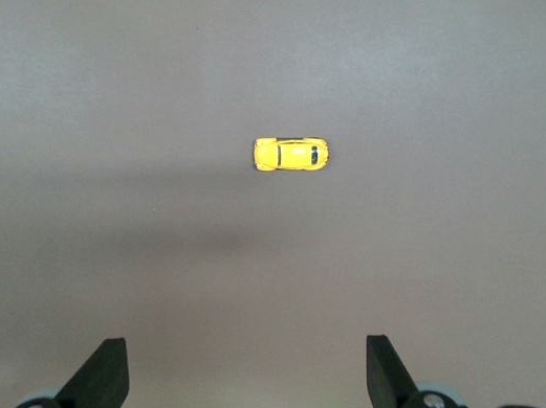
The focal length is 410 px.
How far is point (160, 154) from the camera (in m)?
0.60
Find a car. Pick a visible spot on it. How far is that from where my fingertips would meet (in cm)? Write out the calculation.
Where the fingertips would meet: pixel (248, 342), depth ≈ 16.4 cm
Car: pixel (291, 154), depth ≈ 55.3 cm
Forward = object depth - fingertip depth = 55.3 - 16.4 = 38.9 cm
Right of the fingertips ≈ 3.4 cm
Down from the fingertips ≈ -11.6 cm
Total distance = √(forward² + right² + down²) = √(38.9² + 3.4² + (-11.6)²) = 40.7 cm
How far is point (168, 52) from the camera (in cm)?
57.3
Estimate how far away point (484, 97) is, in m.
0.57
